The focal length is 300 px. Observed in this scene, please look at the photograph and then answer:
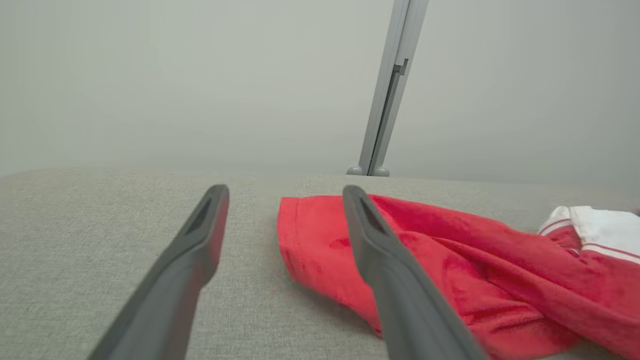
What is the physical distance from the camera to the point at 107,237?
0.853 feet

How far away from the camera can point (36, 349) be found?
0.167 m

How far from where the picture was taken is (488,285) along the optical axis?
248 mm

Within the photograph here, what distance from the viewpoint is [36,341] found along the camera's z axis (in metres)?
0.171

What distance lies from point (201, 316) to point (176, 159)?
560 millimetres

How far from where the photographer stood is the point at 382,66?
2.128 ft

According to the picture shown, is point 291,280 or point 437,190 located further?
point 437,190

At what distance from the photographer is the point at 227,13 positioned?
550mm

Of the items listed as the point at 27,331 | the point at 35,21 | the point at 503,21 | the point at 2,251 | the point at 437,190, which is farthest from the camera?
the point at 503,21

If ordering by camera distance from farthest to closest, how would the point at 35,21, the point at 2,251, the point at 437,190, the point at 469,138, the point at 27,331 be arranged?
the point at 469,138 → the point at 35,21 → the point at 437,190 → the point at 2,251 → the point at 27,331

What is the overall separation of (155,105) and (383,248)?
2.226 feet

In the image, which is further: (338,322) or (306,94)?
(306,94)

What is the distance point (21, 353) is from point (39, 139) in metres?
0.667

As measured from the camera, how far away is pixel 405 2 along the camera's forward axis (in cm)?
59.2

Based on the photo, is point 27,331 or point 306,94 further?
point 306,94

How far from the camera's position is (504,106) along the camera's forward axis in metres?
0.732

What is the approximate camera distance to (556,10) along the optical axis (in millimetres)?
635

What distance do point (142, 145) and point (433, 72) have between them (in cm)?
67.4

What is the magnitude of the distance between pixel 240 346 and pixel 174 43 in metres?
0.579

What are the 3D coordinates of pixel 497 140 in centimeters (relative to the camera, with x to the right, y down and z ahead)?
(43.9, -9.8, 77.9)

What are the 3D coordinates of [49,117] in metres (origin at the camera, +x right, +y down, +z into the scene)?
(-0.594, -0.138, 0.592)

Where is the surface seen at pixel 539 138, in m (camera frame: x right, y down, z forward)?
(0.552, -0.104, 0.791)

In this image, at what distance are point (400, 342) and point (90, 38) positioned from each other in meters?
0.729
